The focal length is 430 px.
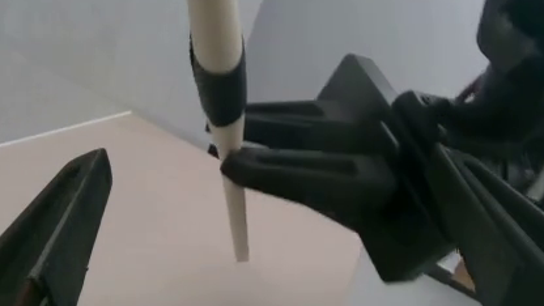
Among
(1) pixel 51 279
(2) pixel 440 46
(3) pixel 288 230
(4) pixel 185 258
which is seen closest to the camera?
(1) pixel 51 279

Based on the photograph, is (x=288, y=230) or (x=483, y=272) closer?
(x=483, y=272)

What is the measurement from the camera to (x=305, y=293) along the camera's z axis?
626 millimetres

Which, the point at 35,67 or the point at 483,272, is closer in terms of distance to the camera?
the point at 483,272

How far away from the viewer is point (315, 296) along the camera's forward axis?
635mm

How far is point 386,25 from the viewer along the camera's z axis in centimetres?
118.2

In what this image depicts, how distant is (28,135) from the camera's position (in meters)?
0.69

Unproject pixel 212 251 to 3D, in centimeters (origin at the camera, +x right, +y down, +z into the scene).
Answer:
(-8.9, 14.8, 62.0)

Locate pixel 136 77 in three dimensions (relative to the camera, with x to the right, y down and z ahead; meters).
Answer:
(-0.294, -0.161, 0.912)

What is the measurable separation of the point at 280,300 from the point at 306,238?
21.4cm

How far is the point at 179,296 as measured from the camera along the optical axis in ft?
1.65

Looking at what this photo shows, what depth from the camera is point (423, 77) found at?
47.85 inches

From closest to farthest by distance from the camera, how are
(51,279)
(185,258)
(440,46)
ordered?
1. (51,279)
2. (185,258)
3. (440,46)

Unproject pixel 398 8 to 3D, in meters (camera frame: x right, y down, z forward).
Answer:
(0.327, -0.375, 1.166)

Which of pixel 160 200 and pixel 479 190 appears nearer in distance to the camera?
pixel 479 190

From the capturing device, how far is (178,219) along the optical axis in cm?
66.1

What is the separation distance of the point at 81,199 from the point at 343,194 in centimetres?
11.8

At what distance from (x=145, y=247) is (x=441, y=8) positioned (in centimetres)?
99.2

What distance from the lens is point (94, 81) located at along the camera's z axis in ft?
2.59

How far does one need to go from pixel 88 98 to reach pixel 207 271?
43.9 centimetres

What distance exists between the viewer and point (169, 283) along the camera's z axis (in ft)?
1.69

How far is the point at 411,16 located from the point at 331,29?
8.21 inches

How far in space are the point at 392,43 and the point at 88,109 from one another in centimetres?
81.3
